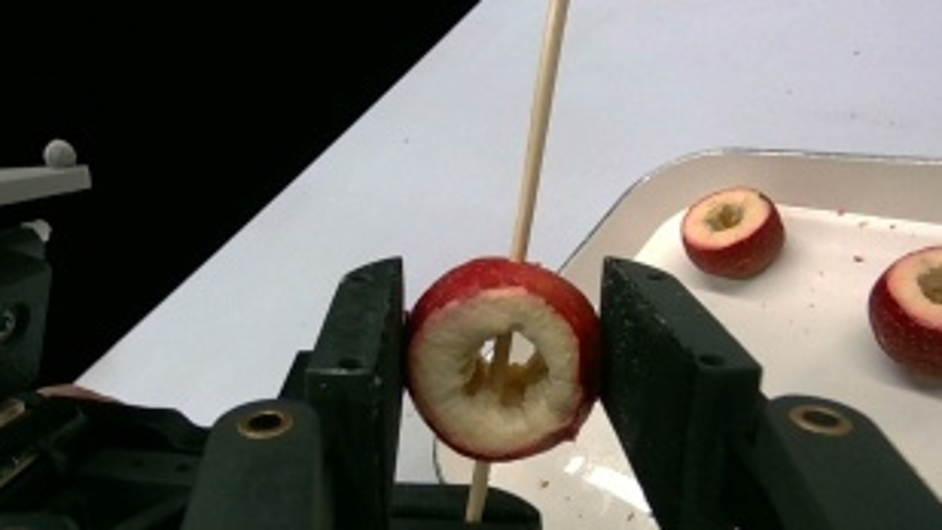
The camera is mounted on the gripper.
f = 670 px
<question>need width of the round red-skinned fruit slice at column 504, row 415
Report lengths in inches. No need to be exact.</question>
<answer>1in</answer>
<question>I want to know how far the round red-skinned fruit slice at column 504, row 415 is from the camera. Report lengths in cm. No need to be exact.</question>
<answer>8cm</answer>
